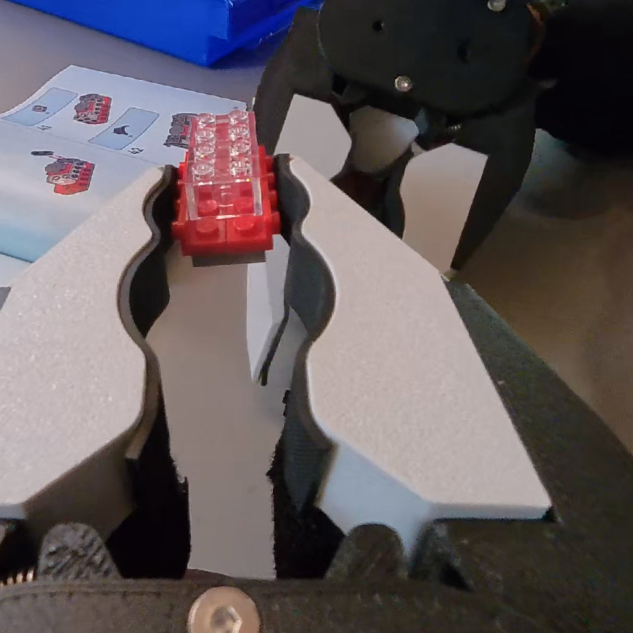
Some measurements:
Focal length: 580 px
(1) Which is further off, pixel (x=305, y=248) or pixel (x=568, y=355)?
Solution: pixel (x=568, y=355)
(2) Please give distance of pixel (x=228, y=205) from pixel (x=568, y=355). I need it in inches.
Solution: 7.5 inches
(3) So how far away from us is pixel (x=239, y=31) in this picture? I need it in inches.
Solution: 14.3 inches
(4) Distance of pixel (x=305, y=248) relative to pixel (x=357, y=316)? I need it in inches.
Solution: 0.7 inches
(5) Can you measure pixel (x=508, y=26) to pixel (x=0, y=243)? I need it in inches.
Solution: 8.5 inches
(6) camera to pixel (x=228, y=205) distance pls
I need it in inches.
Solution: 4.8 inches
